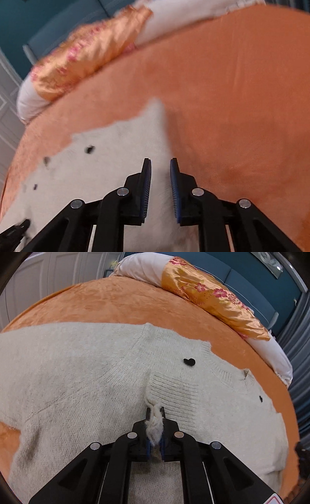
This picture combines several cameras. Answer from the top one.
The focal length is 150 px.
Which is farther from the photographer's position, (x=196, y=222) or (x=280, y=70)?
(x=280, y=70)

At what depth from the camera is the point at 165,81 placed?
313 millimetres

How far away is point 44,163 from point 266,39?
0.639m

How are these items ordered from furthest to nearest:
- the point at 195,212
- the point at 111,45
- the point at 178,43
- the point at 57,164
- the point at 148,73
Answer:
the point at 111,45
the point at 178,43
the point at 148,73
the point at 57,164
the point at 195,212

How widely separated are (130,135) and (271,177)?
19.5 centimetres

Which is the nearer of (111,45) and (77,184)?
(77,184)

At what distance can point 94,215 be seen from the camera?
0.223ft

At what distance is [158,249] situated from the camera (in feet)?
0.390

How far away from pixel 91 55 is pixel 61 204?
1.892 ft

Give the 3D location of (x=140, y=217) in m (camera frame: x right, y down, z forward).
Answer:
(-0.008, 0.047, 0.069)

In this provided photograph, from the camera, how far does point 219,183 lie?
14.2cm

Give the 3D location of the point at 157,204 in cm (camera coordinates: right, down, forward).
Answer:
(0.1, 8.4, 15.0)

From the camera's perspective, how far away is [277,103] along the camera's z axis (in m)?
0.162

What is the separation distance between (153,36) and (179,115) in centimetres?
44.9

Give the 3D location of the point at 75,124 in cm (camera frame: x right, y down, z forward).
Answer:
(-21.6, -0.3, 37.9)

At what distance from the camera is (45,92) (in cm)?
65.5

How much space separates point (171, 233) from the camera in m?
0.126

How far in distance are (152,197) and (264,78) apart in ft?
0.813

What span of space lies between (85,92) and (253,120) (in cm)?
52.6

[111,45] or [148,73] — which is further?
[111,45]

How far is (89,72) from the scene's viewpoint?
627 millimetres

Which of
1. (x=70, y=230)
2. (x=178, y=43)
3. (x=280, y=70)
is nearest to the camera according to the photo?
(x=70, y=230)

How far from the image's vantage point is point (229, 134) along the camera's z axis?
0.173 meters
